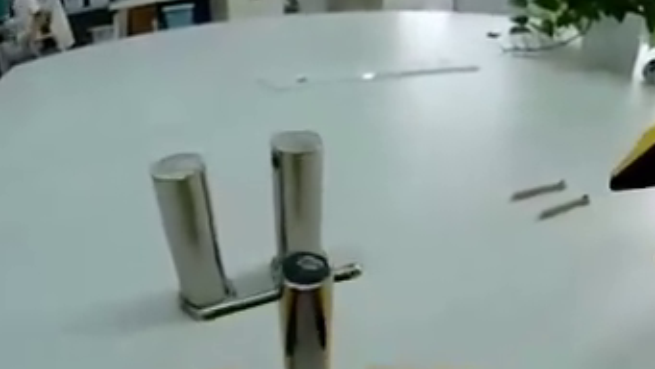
Question: More than 3 cm wide: is that true of the metal pin @ (181,177)? Answer yes or no.
Answer: No

